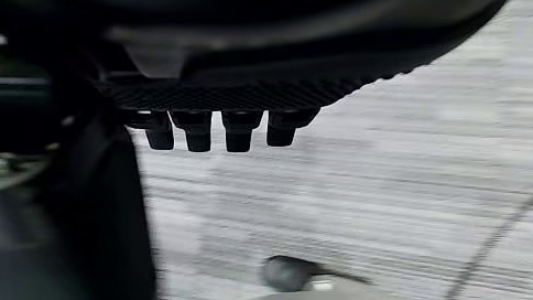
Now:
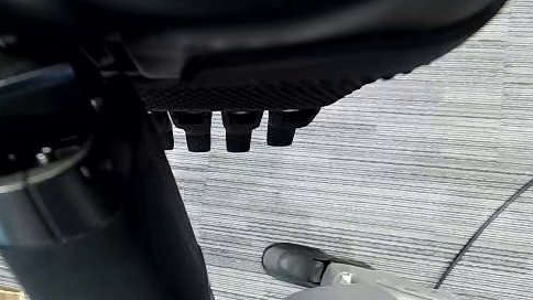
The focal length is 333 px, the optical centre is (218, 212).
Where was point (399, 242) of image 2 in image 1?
[400, 258]
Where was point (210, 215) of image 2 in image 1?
[211, 226]
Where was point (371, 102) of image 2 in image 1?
[373, 117]
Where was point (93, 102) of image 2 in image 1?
on the gripper
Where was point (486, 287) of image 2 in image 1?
out of view
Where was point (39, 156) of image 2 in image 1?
on the gripper
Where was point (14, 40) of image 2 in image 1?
on the gripper
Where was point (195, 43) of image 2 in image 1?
on the gripper
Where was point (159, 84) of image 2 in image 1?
on the gripper
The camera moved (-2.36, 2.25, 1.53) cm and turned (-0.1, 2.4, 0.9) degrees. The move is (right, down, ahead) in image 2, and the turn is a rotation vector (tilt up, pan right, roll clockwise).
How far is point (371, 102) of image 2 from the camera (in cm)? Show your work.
Match in image 1: (373, 117)
Lens distortion: small
Corrected for the turn = (373, 117) rotated by (0.1, -2.4, -0.9) degrees = (355, 116)
Shift in x = 355 - 371 = -16 px
Pixels from centre = 355 - 218 = 137 px
Depth = (focal length * move right - pixels from centre * move ahead) / shift = (333 * (-2.36) - 137 * 1.53) / (-16) = (-785.88 - 209.61) / (-16) = -995.49 / (-16) = 62.2 cm
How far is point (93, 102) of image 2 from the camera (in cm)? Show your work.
Match in image 1: it moves with the camera, so can't triangulate
Estimated depth ~ 5.8 cm
